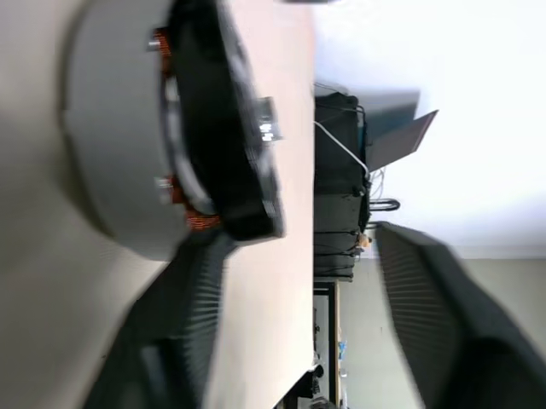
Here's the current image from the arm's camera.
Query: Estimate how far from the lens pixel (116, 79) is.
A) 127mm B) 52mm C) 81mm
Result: C
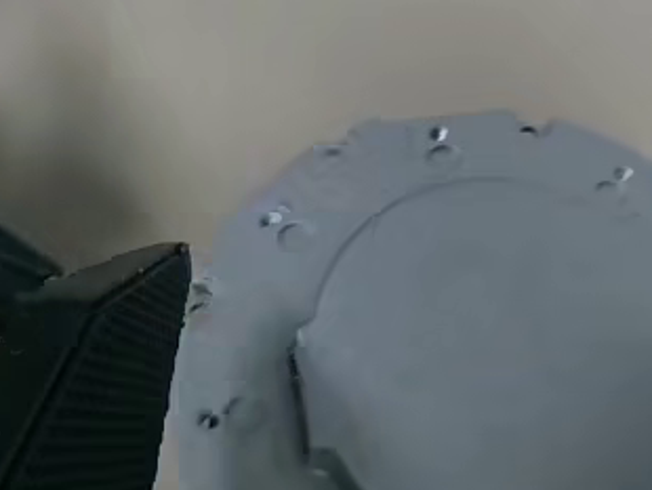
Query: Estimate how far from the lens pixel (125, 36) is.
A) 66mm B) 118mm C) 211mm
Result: C
